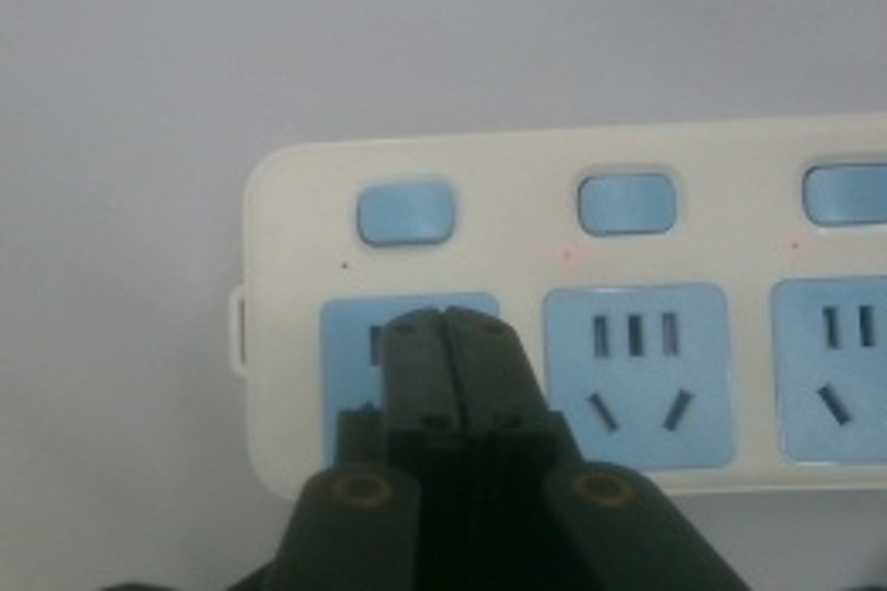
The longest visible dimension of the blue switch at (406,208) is 1.8 centimeters.
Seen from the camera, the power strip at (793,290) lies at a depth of 13.7 centimeters.
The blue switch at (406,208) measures 1.1 centimeters across.
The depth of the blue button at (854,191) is 13.7 centimeters.
